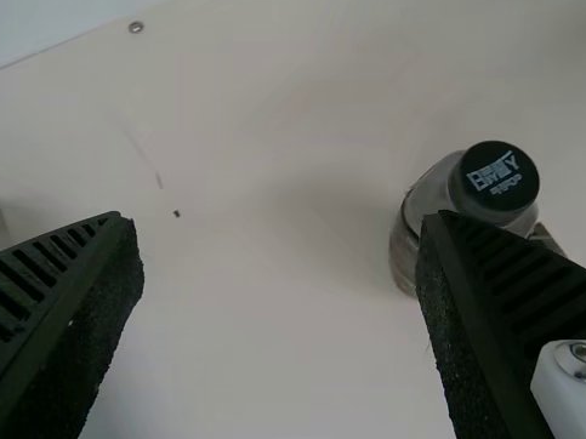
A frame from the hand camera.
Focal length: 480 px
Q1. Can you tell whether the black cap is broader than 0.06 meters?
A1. no

